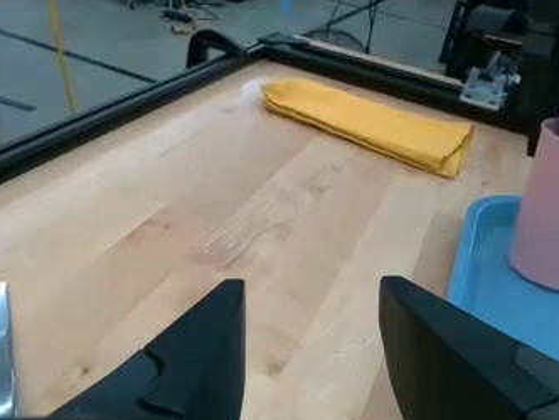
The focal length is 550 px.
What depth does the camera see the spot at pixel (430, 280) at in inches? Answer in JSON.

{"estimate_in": 16.0}

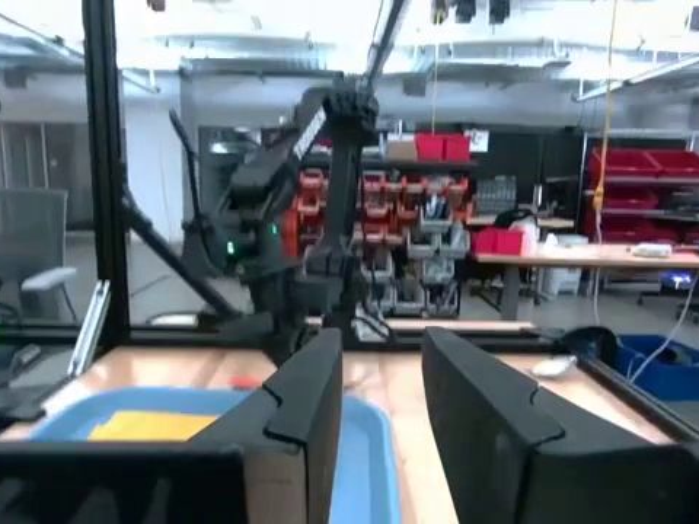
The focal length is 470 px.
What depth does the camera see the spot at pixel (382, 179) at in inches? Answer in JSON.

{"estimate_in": 90.1}

